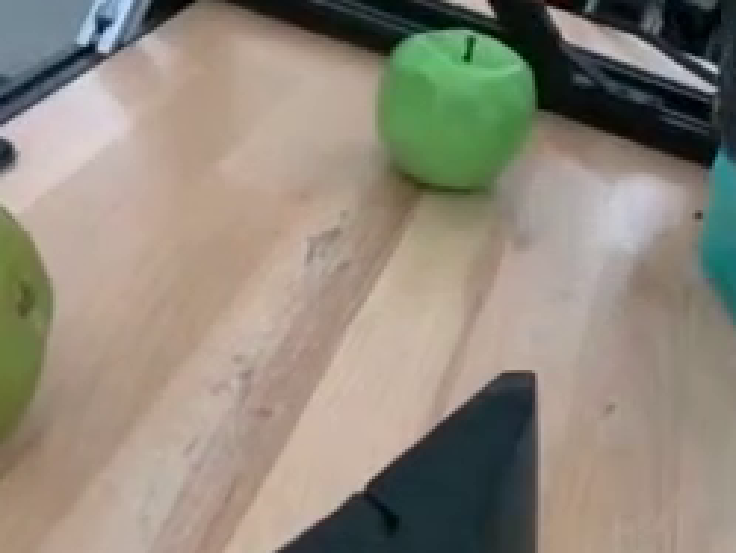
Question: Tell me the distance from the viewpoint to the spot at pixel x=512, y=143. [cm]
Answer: 46.9 cm

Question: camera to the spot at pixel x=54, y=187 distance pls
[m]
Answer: 0.437 m

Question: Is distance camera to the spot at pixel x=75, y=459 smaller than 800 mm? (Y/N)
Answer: Y

